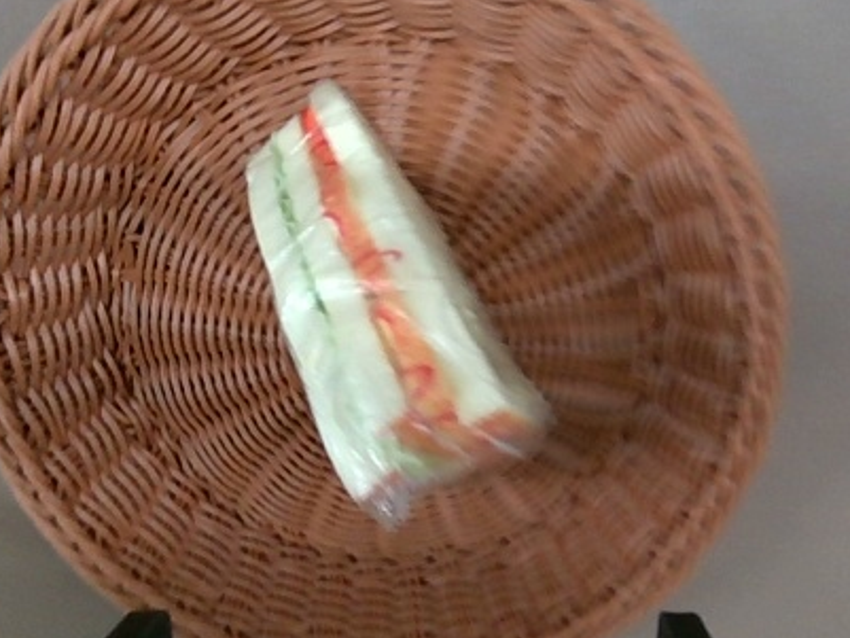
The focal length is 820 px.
<question>Suppose a gap were cut just big enough for the sandwich to drop through. Could the basket at (647, 266) be dropped through it?</question>
<answer>No.</answer>
<question>If a robot planned a grasp for the sandwich assuming it was the size of the basket at (647, 266), would it overestimate or underestimate the object's width?</question>
<answer>Overestimate.</answer>
